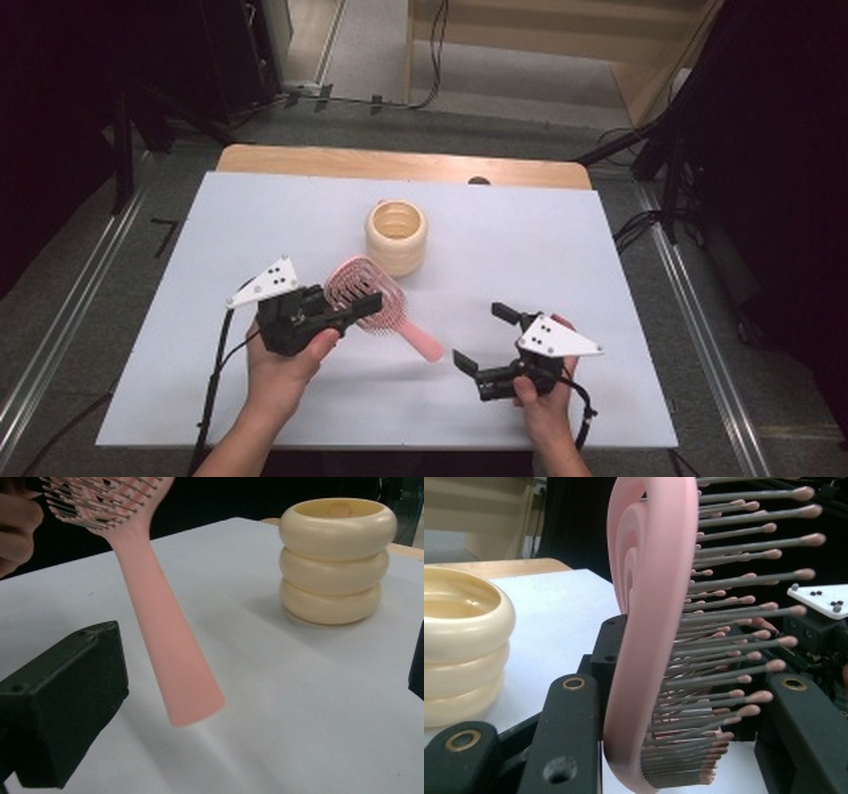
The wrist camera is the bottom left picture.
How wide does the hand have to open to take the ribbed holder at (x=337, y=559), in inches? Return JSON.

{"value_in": 3.8}

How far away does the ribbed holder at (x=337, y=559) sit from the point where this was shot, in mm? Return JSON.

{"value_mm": 239}

